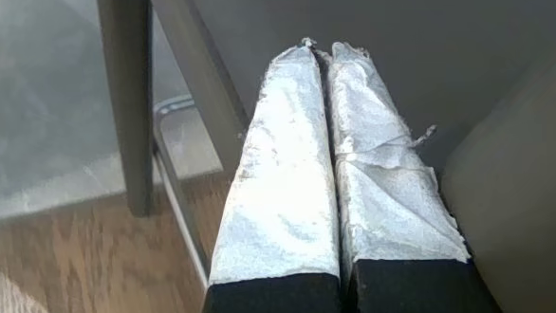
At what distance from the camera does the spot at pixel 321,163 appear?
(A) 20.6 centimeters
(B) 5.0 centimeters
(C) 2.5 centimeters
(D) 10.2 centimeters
D
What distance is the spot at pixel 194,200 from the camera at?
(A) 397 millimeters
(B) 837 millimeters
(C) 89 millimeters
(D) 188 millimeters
B
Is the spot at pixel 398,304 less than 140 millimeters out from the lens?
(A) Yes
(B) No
A
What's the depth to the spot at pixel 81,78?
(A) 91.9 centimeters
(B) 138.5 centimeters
A
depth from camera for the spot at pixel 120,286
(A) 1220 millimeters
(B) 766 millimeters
B
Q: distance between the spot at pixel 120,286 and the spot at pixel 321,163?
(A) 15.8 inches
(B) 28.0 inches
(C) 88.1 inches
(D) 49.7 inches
B
